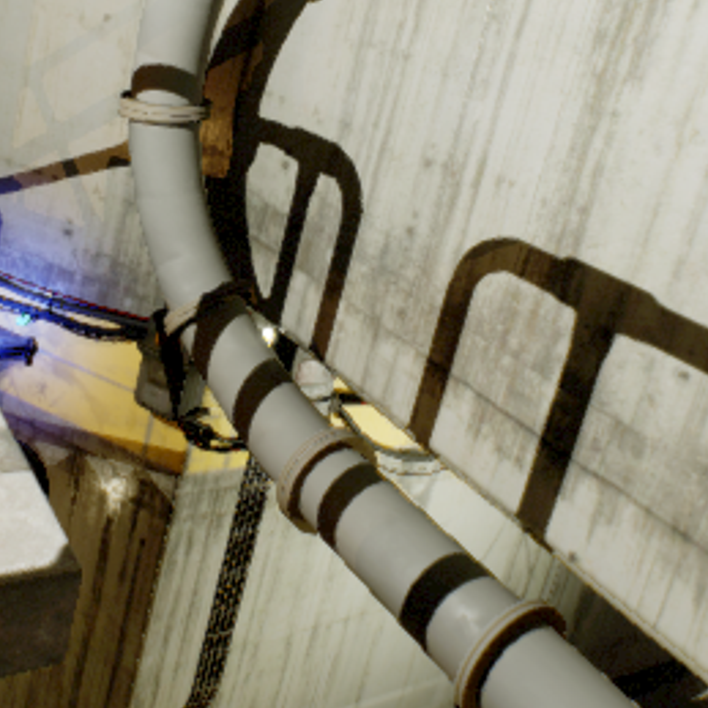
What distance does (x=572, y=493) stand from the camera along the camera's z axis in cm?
463

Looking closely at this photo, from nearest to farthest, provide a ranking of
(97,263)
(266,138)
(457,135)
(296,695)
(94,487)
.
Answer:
(457,135) < (266,138) < (97,263) < (94,487) < (296,695)

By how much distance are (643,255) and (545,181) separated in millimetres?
648

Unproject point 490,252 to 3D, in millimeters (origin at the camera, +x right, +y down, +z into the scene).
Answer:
(726, -578, 4881)

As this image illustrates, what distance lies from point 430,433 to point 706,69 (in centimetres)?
248

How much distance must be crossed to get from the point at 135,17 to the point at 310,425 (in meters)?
3.67

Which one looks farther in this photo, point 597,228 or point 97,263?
point 97,263

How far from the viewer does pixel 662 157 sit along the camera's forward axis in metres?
4.08

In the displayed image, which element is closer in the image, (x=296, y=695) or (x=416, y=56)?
(x=416, y=56)

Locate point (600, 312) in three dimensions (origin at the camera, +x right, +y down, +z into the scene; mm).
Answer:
(1147, -234, 4409)

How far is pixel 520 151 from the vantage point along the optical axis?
15.3ft

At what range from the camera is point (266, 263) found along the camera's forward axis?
21.4 feet

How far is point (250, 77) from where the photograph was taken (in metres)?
6.56

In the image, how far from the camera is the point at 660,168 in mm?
4094

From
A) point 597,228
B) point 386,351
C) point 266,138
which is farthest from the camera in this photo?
point 266,138

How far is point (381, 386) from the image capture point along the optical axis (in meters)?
5.63

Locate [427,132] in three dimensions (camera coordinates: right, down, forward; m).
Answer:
(0.44, -1.33, 5.16)

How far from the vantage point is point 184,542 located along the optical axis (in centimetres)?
824

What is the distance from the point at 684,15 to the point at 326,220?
2.69 metres

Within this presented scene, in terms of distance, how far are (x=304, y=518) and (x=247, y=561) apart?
3.60 meters

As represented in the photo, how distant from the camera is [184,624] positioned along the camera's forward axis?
8721 millimetres

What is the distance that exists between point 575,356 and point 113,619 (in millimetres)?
5741

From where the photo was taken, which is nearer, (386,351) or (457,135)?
(457,135)
